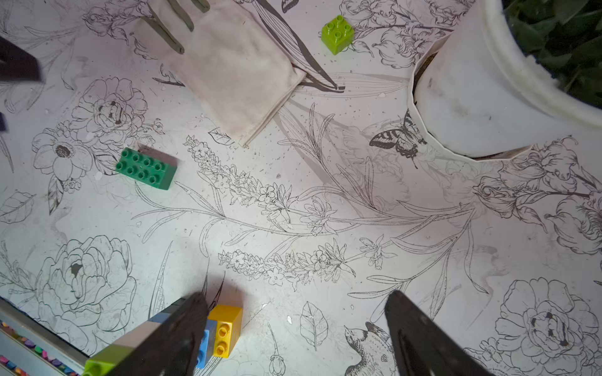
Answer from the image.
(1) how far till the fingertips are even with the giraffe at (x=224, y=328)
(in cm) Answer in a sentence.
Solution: Only counting the approach direction, the giraffe at (x=224, y=328) is forward of the fingertip plane by 6.9 cm.
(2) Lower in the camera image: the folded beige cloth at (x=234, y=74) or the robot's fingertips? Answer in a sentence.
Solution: The robot's fingertips are lower in the camera image.
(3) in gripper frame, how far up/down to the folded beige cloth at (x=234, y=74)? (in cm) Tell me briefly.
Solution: The gripper should go 8.4 cm up.
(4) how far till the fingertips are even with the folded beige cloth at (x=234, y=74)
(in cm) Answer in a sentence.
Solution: Only counting the approach direction, the folded beige cloth at (x=234, y=74) is forward of the fingertip plane by 26.4 cm.
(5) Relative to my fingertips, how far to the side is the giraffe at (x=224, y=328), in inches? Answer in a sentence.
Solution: The sideways correction needed to align the end effector with the giraffe at (x=224, y=328) is 2.9 in to the left.
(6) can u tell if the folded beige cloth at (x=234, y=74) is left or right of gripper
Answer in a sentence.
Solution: Measured against the claw, the folded beige cloth at (x=234, y=74) lies left.
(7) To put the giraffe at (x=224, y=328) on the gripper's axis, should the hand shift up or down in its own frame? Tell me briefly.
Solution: Move the gripper down.
